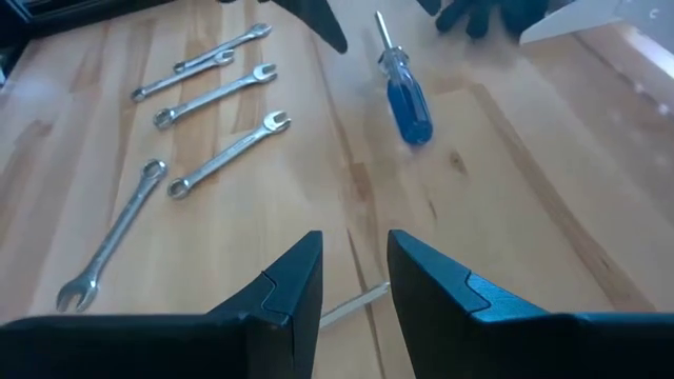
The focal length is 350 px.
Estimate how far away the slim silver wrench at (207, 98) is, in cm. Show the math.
Physical size ≈ 12.3 cm
Opposite edges: (154, 123), (275, 68)
Apparent size = sqrt((275 - 154)^2 + (123 - 68)^2) = 133 px
Distance from the camera = focal length * physical size / apparent size = 350 * 12.3 / 133 = 32.4 cm
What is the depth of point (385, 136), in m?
0.260
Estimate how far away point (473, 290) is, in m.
0.067
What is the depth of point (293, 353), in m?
0.061
